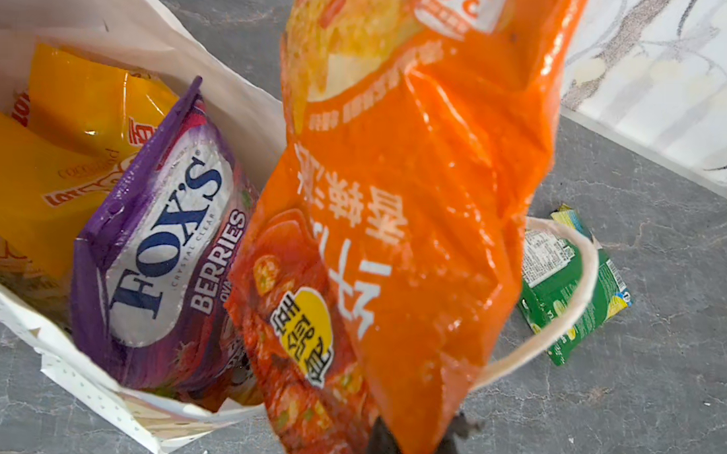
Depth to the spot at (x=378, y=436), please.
8.8 cm.
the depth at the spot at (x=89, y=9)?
24.1 cm.
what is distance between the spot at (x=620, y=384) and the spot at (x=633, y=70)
38.4 cm.
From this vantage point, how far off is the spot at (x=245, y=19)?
53.2 cm.
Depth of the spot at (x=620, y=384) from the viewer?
49.0 cm.
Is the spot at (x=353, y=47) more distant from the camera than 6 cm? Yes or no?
Yes.
